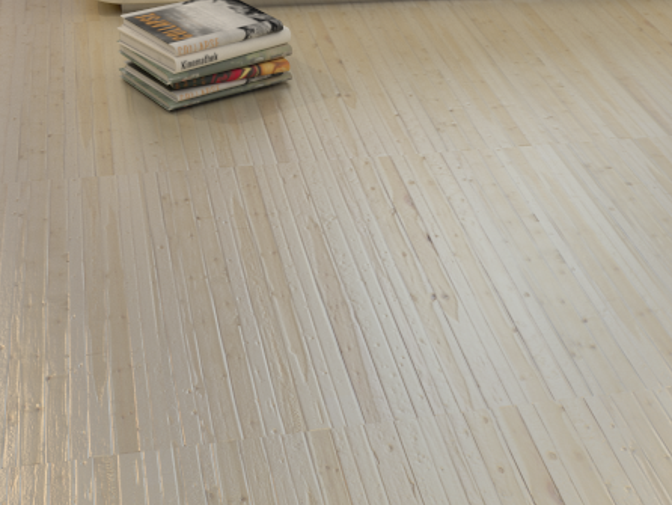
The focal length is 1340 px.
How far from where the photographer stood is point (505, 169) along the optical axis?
111 inches

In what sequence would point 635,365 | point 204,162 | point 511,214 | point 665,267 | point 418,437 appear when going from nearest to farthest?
point 418,437
point 635,365
point 665,267
point 511,214
point 204,162

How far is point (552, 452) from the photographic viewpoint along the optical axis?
6.59 feet

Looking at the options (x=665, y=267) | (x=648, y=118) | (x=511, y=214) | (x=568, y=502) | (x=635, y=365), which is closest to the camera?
(x=568, y=502)

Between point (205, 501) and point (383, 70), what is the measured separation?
1603 mm

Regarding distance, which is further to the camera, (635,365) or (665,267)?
(665,267)

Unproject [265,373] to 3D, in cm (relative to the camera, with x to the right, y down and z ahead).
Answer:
(-11, 19, 218)

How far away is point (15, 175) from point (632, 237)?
1.24 metres

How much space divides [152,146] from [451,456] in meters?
1.17

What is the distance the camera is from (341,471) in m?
1.97

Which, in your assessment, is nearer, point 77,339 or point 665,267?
point 77,339

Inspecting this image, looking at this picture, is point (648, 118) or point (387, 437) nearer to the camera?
point (387, 437)

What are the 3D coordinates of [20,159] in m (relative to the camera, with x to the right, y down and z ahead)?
(-0.65, -0.20, 2.83)

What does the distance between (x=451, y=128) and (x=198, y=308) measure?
0.90 meters

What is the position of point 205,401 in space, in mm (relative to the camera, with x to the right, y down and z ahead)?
(-200, 229, 2115)

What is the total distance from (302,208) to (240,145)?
31cm

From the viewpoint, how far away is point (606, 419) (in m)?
2.08

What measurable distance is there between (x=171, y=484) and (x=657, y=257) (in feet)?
3.47

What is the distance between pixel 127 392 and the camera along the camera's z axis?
7.00ft

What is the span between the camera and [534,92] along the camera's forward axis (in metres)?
3.18

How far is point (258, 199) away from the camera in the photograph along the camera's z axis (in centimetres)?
269

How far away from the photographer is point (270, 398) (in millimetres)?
2123

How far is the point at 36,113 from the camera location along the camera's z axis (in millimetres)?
3023
